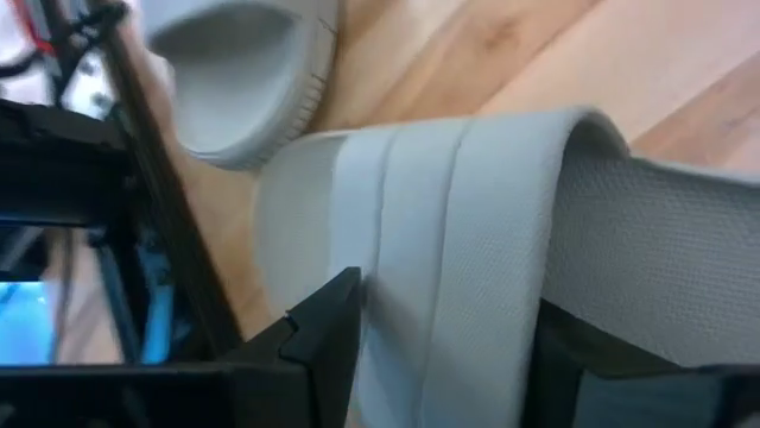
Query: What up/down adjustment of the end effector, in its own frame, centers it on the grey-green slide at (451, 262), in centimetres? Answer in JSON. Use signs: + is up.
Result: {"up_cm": 1.8}
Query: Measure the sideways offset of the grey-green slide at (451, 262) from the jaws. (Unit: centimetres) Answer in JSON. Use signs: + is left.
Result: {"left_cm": -0.5}
